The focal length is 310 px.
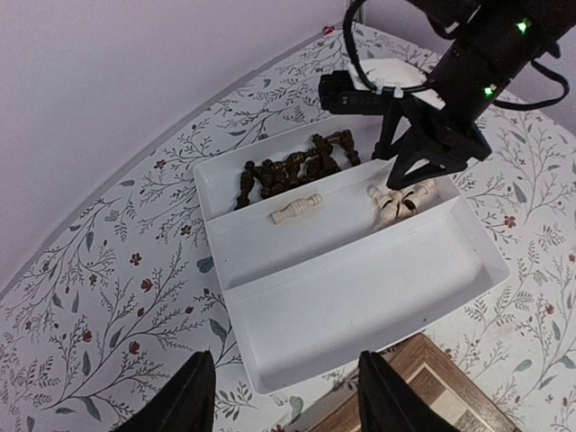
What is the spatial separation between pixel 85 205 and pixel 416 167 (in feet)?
1.474

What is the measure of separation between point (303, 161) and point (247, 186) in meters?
0.075

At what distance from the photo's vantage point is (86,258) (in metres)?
0.353

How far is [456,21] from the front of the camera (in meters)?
0.169

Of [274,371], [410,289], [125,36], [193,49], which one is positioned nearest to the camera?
[274,371]

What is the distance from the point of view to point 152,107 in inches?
16.90

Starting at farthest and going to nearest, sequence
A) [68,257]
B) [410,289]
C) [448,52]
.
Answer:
1. [68,257]
2. [410,289]
3. [448,52]

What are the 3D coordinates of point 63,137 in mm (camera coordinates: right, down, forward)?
(-308, -104, 342)

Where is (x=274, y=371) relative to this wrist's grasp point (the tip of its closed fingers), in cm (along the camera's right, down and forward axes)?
(-1.0, 9.7, 16.8)

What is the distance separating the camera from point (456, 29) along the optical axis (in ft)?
0.603

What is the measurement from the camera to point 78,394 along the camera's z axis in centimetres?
26.1

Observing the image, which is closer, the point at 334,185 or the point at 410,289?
the point at 410,289

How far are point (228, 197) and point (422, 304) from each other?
0.249 meters

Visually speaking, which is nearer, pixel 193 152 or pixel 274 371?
pixel 274 371

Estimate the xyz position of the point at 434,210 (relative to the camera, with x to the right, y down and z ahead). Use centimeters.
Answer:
(15.5, -0.2, 29.4)

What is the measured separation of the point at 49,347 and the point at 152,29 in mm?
452

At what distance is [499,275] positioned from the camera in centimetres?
25.7

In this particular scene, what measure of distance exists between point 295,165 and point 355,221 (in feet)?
0.320

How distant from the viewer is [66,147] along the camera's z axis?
354mm

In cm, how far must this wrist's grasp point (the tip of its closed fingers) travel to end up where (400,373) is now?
18.5

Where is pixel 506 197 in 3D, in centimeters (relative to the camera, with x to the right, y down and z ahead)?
(27.7, -1.8, 31.7)

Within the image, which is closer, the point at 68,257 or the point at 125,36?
the point at 125,36

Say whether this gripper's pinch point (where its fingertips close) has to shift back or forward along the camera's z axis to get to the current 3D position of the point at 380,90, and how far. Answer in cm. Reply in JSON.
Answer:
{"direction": "forward", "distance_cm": 10.7}

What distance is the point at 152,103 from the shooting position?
424mm

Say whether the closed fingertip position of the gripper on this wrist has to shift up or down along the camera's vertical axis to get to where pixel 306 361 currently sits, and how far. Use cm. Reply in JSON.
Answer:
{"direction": "down", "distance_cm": 8.7}

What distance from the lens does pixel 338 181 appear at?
33.8cm

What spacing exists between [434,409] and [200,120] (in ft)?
1.558
